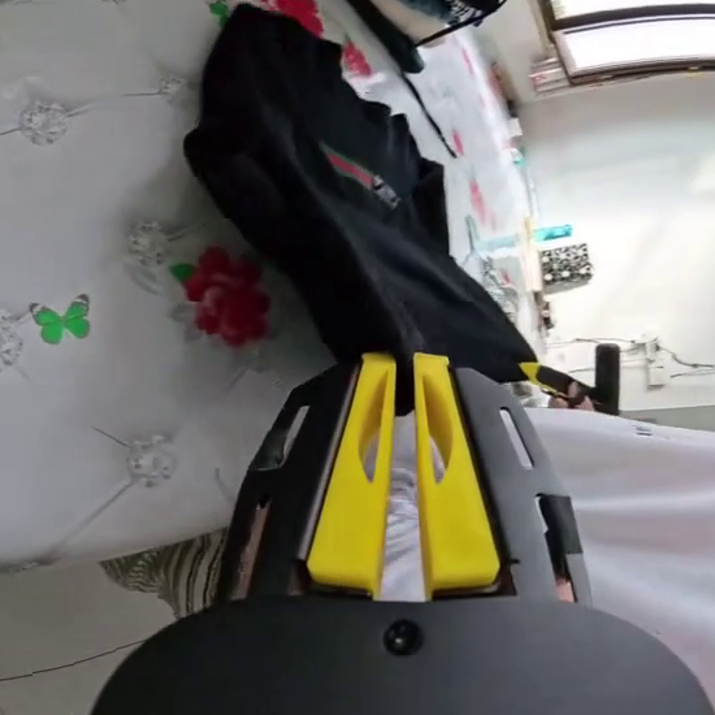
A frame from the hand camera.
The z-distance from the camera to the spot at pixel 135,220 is 0.22 meters.
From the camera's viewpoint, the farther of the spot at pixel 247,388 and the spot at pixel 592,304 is the spot at pixel 592,304.
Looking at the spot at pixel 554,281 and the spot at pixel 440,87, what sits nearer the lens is the spot at pixel 440,87.
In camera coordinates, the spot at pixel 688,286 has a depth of 1.47 meters.
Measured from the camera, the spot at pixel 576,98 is 1.75 meters away.
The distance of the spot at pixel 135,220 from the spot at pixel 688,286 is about 2.37 meters.
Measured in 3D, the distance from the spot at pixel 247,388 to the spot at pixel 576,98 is 2.72 meters.
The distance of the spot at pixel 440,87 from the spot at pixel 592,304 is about 1.60 meters.
